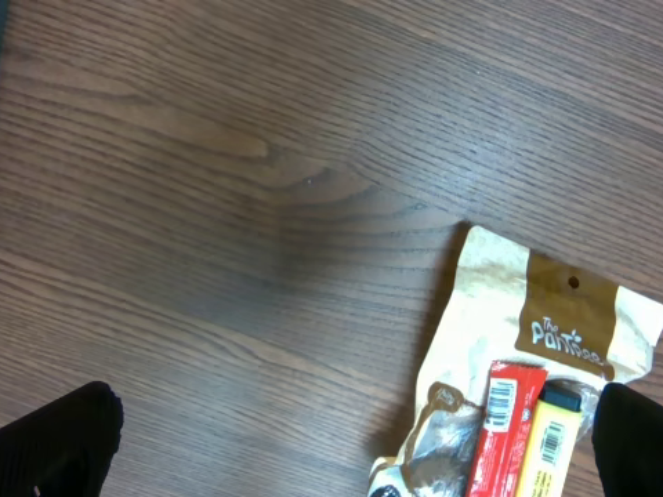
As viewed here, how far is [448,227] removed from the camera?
10.98 inches

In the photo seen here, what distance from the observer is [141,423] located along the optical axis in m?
0.317

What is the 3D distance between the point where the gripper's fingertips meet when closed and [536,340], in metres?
0.197

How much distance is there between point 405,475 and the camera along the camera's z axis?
29.0 centimetres

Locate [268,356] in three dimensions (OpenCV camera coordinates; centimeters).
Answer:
(-4.2, 7.3, 30.2)

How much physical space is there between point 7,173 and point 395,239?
0.801 ft

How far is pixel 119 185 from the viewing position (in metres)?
0.282

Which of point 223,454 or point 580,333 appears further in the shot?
point 223,454

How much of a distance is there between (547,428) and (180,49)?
12.21 inches

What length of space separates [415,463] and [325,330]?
0.104 meters

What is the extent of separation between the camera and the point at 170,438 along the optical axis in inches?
12.53

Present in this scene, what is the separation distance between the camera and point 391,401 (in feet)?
1.003

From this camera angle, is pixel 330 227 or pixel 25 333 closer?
pixel 330 227

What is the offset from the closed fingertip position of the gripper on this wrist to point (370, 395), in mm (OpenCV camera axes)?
(25, 66, 210)

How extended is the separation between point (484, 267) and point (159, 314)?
208 mm

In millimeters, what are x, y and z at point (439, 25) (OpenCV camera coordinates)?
(62, -128, 255)

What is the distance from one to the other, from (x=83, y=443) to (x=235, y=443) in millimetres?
254

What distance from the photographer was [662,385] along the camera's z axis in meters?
0.296

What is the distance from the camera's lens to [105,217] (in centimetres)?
28.6

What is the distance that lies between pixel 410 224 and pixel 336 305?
71mm

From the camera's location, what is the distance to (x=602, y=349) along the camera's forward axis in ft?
0.878

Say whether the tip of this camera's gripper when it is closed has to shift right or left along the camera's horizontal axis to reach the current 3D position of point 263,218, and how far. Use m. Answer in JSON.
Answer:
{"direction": "left", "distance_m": 0.045}

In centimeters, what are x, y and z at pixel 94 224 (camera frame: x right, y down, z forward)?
(-14.9, -1.5, 28.8)

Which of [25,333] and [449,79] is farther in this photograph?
[25,333]

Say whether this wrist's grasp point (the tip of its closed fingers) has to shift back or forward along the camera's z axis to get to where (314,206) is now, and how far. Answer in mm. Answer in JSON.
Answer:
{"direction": "forward", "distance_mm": 184}
